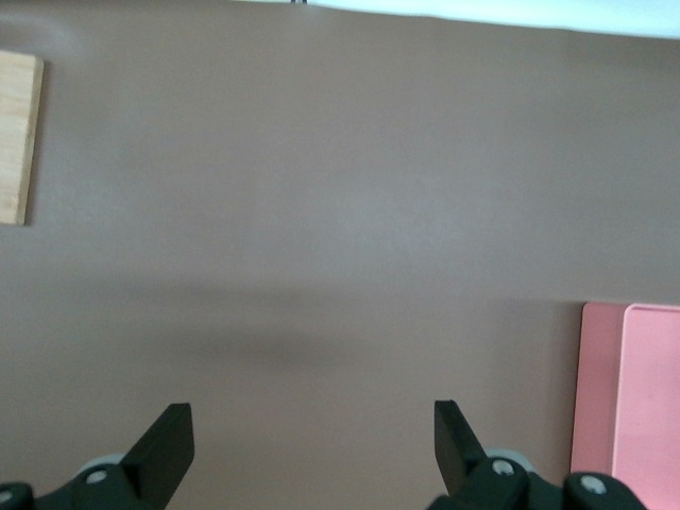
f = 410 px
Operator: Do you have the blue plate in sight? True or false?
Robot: false
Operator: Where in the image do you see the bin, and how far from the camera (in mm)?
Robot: <632, 404>, 590mm
